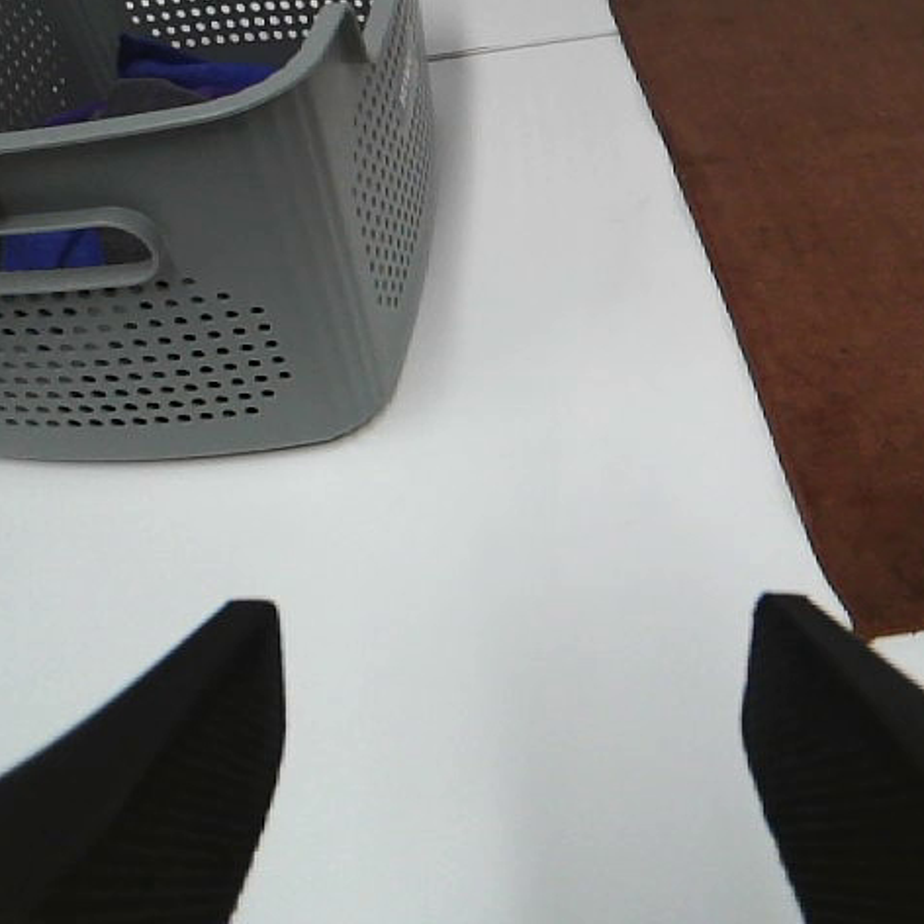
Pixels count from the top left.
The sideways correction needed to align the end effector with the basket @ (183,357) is 13.4 cm to the left.
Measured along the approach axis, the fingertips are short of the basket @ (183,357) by 29.0 cm.
